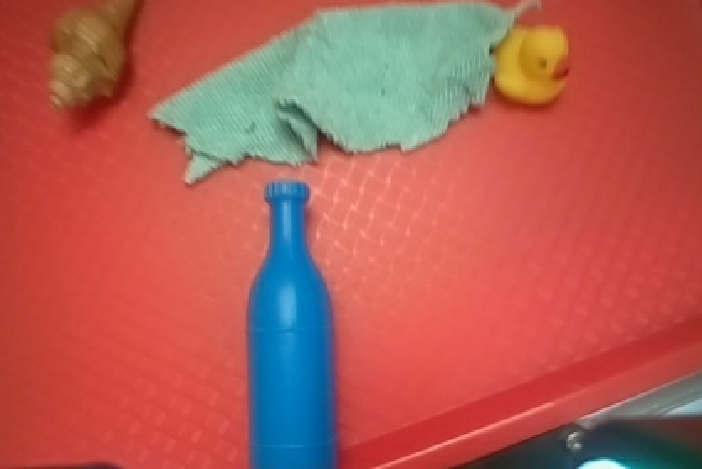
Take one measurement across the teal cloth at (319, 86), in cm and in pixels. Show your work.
Physical size ≈ 14.1 cm
Endpoints: (151, 112), (493, 61)
Size in the image = √((493 - 151)² + (112 - 61)²) = 346 px
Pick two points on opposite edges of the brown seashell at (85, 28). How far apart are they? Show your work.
Physical size ≈ 2.7 cm
Endpoints: (57, 21), (125, 40)
Size in the image = √((125 - 57)² + (40 - 21)²) = 71 px
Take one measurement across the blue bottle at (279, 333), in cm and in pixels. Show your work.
Physical size ≈ 2.9 cm
Endpoints: (249, 334), (332, 332)
Size in the image = √((332 - 249)² + (334 - 332)²) = 83 px
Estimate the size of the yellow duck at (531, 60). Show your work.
Physical size ≈ 3.0 cm
Endpoints: (531, 27), (531, 105)
Size in the image = 105 - 27 = 78 px
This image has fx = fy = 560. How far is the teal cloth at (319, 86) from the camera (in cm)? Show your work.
Depth = focal length × physical size / size in the image = 560 × 14.1 / 346 = 22.8 cm
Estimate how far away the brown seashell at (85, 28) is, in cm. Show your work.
Depth = focal length × physical size / size in the image = 560 × 2.7 / 71 = 21.3 cm
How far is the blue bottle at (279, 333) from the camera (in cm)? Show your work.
Depth = focal length × physical size / size in the image = 560 × 2.9 / 83 = 19.6 cm
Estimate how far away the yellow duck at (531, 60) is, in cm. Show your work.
Depth = focal length × physical size / size in the image = 560 × 3.0 / 78 = 21.5 cm
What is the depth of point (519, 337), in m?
0.224
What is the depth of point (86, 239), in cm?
22.5
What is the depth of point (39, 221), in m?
0.226
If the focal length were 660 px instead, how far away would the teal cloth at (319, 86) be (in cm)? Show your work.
Depth = focal length × physical size / size in the image = 660 × 14.1 / 346 = 26.9 cm
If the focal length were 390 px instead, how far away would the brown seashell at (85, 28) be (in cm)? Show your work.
Depth = focal length × physical size / size in the image = 390 × 2.7 / 71 = 14.8 cm
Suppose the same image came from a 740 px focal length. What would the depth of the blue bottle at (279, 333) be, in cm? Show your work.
Depth = focal length × physical size / size in the image = 740 × 2.9 / 83 = 25.9 cm
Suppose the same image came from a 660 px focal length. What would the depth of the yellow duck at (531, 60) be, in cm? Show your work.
Depth = focal length × physical size / size in the image = 660 × 3.0 / 78 = 25.4 cm
